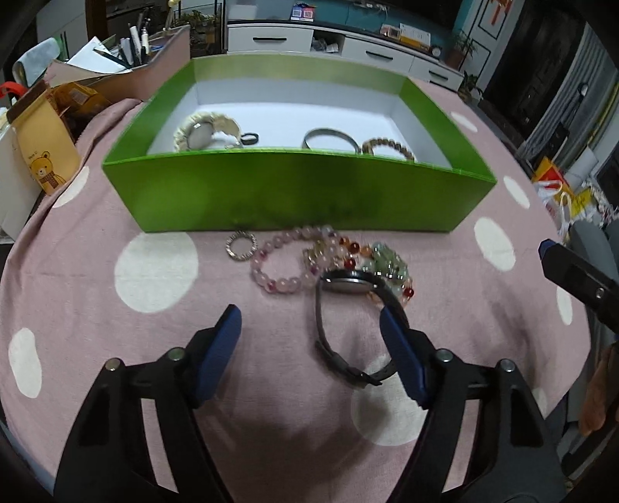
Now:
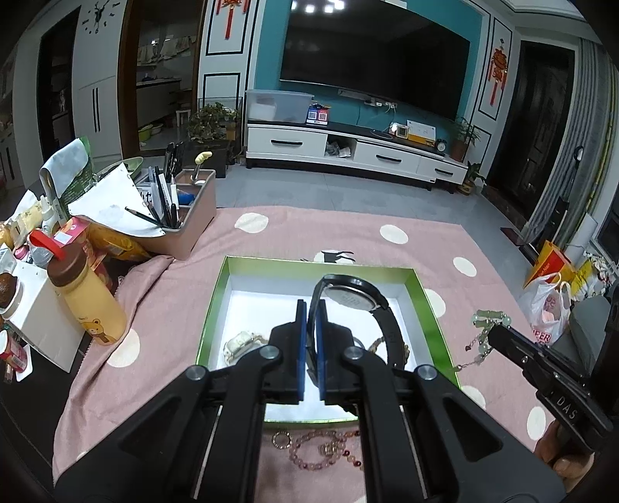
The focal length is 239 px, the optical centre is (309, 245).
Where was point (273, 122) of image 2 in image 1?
[254, 20]
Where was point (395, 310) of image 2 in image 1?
[390, 126]
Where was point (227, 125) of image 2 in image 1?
[205, 31]
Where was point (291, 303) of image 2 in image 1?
[269, 110]
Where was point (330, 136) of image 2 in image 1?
[316, 32]
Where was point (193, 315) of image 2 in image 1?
hidden
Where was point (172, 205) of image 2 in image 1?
[142, 48]
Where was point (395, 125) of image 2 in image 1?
[387, 26]
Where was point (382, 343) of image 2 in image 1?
[379, 145]
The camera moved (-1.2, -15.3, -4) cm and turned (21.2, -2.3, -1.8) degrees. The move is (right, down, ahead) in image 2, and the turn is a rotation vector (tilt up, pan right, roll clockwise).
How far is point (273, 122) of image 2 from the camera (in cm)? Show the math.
Match in image 1: (254, 20)
Lens distortion: too large to triangulate
Estimated depth ≈ 156.1 cm
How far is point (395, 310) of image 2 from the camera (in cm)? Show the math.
Match in image 1: (390, 126)
Lens distortion: too large to triangulate
Estimated depth ≈ 35.8 cm
